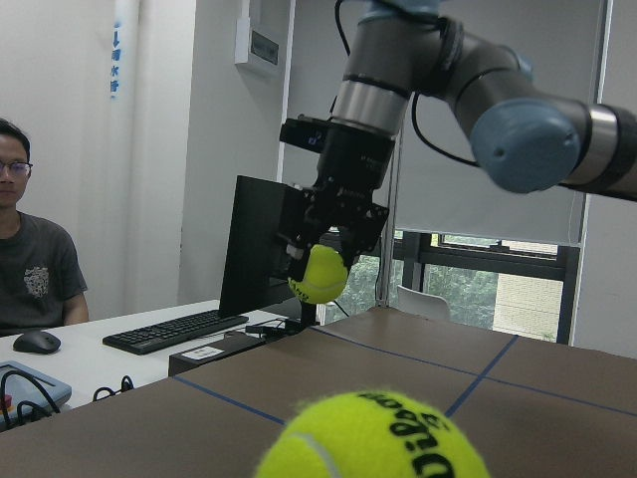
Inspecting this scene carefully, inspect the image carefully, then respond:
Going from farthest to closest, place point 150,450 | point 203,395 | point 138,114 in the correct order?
1. point 138,114
2. point 203,395
3. point 150,450

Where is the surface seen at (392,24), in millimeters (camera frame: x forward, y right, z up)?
(444, 71, 208)

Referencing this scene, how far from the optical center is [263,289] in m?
1.145

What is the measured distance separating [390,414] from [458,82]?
0.421 m

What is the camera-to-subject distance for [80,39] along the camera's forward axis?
233.5cm

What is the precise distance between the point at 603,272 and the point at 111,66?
100.91 inches

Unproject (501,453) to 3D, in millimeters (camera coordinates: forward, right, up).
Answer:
(592, 234, -273)

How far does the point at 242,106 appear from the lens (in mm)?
2619

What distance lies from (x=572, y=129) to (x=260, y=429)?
0.494 metres

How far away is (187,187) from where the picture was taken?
7.686 ft

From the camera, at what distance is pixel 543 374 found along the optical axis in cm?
90.5

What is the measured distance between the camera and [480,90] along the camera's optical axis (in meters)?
0.443

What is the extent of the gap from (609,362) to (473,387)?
422mm

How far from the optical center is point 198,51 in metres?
2.306

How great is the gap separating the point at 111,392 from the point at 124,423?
19.1 cm

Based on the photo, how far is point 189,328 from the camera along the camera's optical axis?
1325mm

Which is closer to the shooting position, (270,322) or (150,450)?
(150,450)

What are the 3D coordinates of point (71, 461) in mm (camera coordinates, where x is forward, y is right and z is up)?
(495, -266, -237)

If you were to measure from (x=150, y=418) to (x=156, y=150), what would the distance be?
2.021 m

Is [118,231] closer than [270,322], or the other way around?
[270,322]

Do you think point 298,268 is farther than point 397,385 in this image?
No

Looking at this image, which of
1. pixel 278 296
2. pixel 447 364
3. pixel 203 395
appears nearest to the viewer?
pixel 203 395

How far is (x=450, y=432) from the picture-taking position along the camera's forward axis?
122 millimetres
